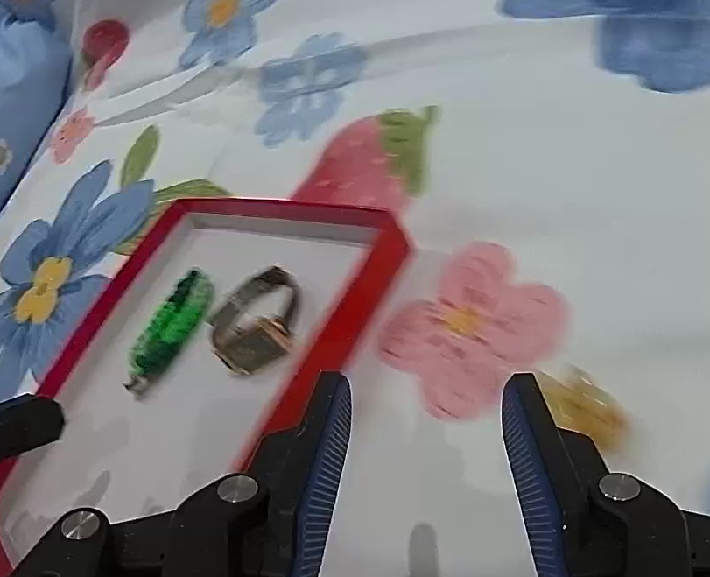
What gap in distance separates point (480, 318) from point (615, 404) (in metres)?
0.072

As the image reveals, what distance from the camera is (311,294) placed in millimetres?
290

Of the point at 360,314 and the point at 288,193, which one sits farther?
the point at 288,193

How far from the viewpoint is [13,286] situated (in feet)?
1.589

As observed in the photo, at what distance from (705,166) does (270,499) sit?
224 mm

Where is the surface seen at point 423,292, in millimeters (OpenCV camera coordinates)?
(32, 2, 251)

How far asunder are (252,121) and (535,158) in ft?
0.865

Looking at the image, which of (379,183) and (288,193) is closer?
(379,183)

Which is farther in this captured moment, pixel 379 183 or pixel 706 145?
pixel 379 183

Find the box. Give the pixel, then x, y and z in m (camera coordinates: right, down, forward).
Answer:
[383,260], at (0.014, -0.013, 0.254)

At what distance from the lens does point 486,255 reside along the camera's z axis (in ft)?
0.793

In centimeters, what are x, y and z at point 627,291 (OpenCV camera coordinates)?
(10.7, 0.2, 19.4)

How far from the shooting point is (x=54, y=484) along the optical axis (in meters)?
0.299

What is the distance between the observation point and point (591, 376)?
0.184 metres

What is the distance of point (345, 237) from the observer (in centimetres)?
29.9

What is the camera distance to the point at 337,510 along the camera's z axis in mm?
204

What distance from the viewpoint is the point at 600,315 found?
19.5cm
